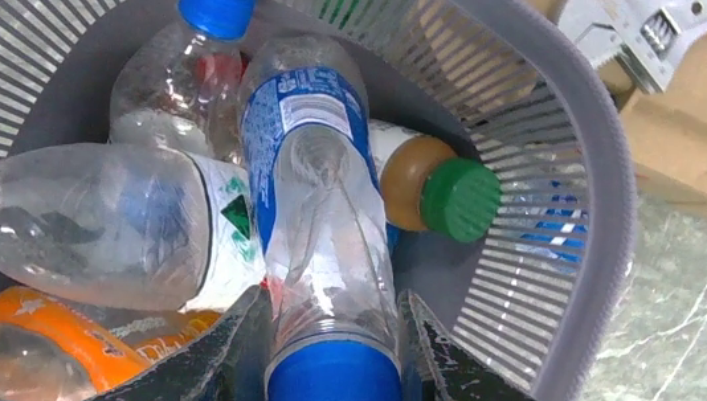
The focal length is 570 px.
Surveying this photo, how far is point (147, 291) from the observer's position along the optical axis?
8.81 inches

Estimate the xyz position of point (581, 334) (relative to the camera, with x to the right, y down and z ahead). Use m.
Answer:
(0.088, 0.052, 0.215)

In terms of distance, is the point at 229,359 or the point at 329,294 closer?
the point at 229,359

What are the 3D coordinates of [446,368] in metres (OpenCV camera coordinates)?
(0.015, 0.027, 0.090)

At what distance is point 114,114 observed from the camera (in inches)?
10.19

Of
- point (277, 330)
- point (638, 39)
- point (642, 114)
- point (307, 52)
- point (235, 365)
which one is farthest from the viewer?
point (642, 114)

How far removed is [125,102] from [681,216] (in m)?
0.52

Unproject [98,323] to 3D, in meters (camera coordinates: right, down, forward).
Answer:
(-0.102, 0.050, 0.229)

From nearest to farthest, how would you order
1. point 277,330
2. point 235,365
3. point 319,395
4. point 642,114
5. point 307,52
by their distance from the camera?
point 235,365 → point 319,395 → point 277,330 → point 307,52 → point 642,114

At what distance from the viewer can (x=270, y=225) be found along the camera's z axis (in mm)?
163

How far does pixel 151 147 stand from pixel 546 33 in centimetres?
16.1

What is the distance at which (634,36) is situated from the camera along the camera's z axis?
27.8cm

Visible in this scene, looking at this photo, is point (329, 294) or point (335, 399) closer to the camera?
point (335, 399)

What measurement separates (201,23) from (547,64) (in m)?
0.14

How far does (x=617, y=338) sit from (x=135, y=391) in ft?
1.81

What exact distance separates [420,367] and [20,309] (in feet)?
0.61

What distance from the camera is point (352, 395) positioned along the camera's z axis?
113 millimetres

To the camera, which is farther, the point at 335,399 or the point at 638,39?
the point at 638,39

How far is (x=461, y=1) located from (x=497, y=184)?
98mm

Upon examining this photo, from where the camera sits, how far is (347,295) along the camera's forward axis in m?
0.14

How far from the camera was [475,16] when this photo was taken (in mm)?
215

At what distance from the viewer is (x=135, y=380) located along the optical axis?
0.285 ft

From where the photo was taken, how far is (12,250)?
0.623ft
